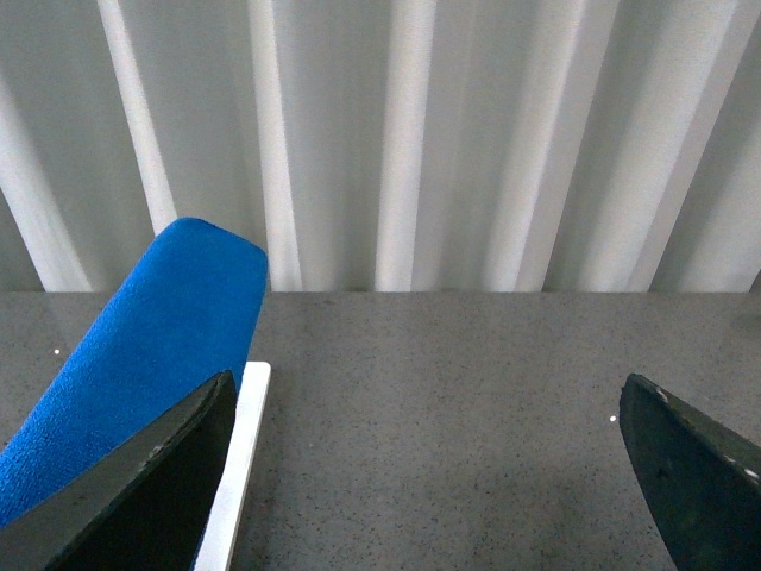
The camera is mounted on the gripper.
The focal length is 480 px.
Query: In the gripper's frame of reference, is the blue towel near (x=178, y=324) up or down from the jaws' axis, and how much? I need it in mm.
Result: down 110
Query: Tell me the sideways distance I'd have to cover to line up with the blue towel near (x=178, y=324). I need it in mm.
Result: left 147
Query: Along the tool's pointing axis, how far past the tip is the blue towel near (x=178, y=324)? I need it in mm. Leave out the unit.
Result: 192
